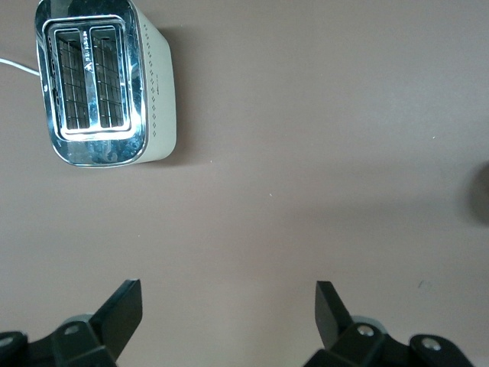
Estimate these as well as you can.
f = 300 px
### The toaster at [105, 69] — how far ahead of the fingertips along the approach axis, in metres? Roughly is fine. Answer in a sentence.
Projected onto the approach axis, the distance from the fingertips to the toaster at [105, 69] comes to 0.31 metres.

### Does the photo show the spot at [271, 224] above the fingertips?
Yes.

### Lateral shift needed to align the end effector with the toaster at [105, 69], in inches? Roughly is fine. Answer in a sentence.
Centering the tool tip on the toaster at [105, 69] calls for a sideways translation of 8 inches left.

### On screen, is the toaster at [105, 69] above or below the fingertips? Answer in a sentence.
The toaster at [105, 69] appears above the fingertips in the image.

